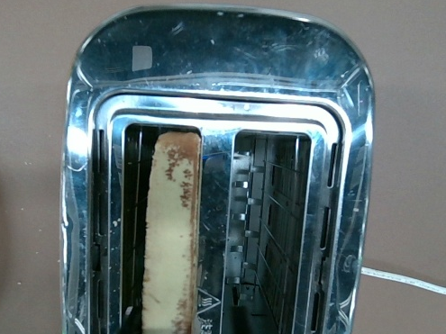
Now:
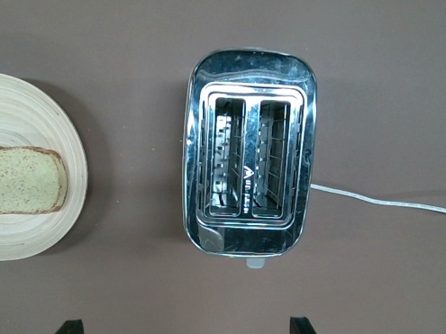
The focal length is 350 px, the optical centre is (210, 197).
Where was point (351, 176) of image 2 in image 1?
[407, 249]
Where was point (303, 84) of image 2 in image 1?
[341, 93]
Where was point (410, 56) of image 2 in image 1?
out of view
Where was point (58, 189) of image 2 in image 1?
out of view
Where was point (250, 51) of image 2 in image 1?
[211, 12]
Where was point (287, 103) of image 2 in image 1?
[303, 138]
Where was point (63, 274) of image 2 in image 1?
out of view
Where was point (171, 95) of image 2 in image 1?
hidden
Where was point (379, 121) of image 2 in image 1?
out of view
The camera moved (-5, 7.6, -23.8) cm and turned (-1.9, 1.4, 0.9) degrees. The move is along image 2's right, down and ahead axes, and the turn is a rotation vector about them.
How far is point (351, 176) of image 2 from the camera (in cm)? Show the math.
Same point in image 1: (407, 249)
Lens distortion: small
Without the rotation = (407, 249) rotated by (1.9, -1.4, -0.9) degrees = (396, 234)
Disparity in y = 234 − 176 = 58 px
Pixels from centre = 234 − 197 = 37 px
Depth = (focal length × move down − pixels from centre × move ahead) / disparity = (350 × 7.6 − 37 × (-23.8)) / 58 = (2660 − (-880.6)) / 58 = 3540.6 / 58 = 61.0 cm
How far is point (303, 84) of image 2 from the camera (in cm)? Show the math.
Same point in image 1: (341, 93)
Lens distortion: small
Without the rotation = (341, 93) rotated by (1.9, -1.4, -0.9) degrees = (331, 79)
Disparity in x = 331 − 303 = 28 px
Pixels from centre = 331 − 210 = 121 px
Depth = (focal length × move right − pixels from centre × move ahead) / disparity = (350 × (-5) − 121 × (-23.8)) / 28 = (-1750 − (-2879.8)) / 28 = 1129.8 / 28 = 40.4 cm
